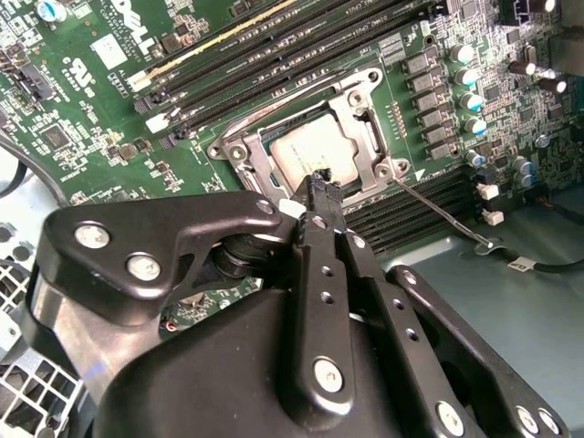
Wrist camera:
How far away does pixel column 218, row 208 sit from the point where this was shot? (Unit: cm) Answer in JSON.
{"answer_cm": 10.2}
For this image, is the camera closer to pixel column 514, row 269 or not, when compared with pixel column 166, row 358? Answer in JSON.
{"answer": false}
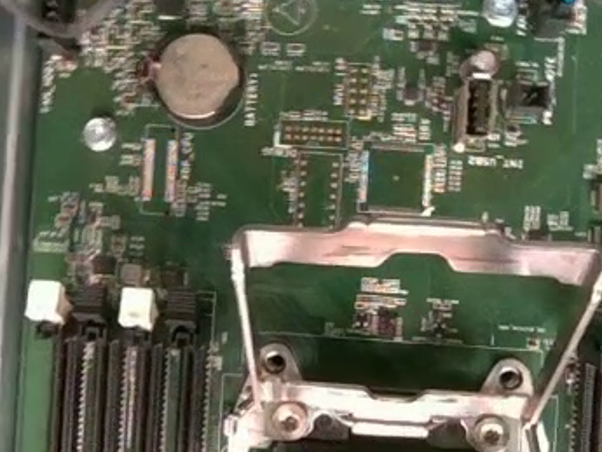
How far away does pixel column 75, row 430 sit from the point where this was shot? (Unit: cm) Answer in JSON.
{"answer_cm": 16.5}
